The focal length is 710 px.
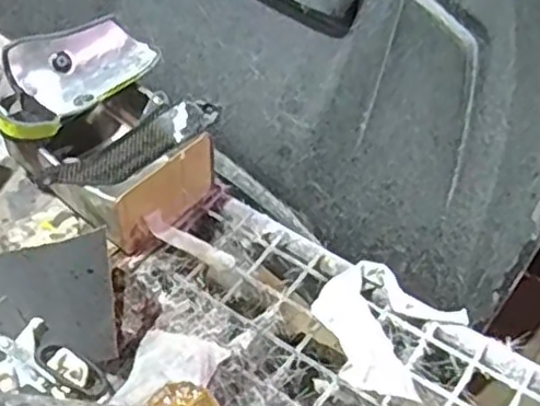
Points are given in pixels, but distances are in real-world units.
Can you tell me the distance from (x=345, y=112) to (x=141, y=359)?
0.893 meters

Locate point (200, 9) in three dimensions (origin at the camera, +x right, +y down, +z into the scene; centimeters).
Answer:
(-16.2, -44.9, 165.3)

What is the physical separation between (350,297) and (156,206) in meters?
0.256

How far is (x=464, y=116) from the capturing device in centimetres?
136.0

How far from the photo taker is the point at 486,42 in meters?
1.282

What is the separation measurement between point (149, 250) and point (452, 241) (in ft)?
2.515

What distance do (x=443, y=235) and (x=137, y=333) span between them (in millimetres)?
843

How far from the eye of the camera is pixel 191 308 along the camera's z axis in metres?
0.834

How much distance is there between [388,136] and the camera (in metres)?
1.456

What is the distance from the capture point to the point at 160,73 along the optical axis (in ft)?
5.688

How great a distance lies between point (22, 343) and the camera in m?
0.748

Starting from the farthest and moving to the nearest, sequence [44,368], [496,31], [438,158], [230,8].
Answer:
[230,8], [438,158], [496,31], [44,368]

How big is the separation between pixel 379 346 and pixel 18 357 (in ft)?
1.302

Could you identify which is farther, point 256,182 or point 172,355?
point 256,182

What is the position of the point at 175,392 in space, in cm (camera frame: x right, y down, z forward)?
(-9.0, 18.0, 66.5)

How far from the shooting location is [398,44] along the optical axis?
54.20 inches

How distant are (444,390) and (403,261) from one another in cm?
75.6

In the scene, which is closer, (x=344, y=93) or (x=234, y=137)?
(x=344, y=93)

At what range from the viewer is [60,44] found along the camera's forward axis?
0.891 meters

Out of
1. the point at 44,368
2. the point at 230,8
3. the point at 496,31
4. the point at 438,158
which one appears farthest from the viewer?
the point at 230,8

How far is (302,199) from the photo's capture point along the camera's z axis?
1.601m

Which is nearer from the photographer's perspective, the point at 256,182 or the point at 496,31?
the point at 496,31

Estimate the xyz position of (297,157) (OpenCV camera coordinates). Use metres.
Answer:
(0.061, -0.102, 1.593)
